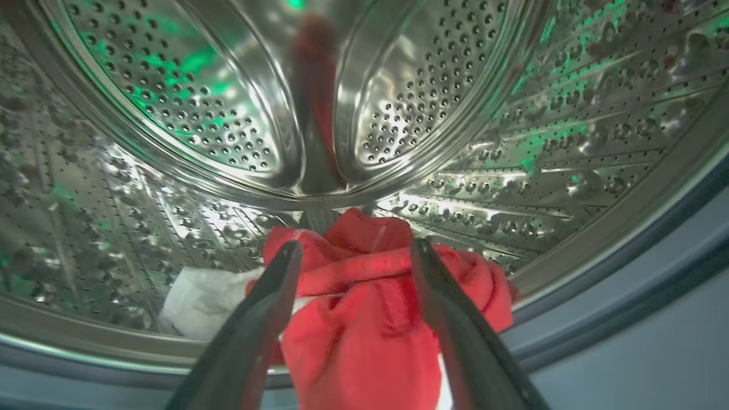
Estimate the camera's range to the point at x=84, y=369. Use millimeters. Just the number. 119
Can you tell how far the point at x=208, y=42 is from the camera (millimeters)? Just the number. 279
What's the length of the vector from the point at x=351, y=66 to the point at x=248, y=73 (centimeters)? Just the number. 11.6
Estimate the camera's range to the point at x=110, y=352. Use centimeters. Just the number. 12.8
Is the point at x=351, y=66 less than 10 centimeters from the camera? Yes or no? No
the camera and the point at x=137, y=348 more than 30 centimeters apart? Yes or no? No
